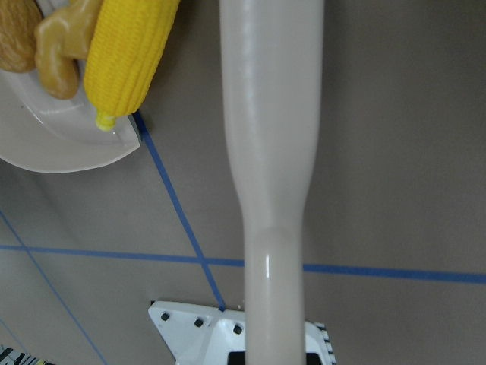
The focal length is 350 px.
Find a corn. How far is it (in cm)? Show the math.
Position in the image: (132, 30)
Endpoints: (89, 50), (156, 69)
Apparent size = sqrt((156 - 89)^2 + (69 - 50)^2) = 70 px
Actual size: about 5.3 cm
Depth = focal length * actual size / apparent size = 350 * 5.3 / 70 = 26.5 cm
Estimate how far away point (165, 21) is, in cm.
24.9
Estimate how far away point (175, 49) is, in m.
0.292
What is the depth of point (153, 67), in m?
0.274
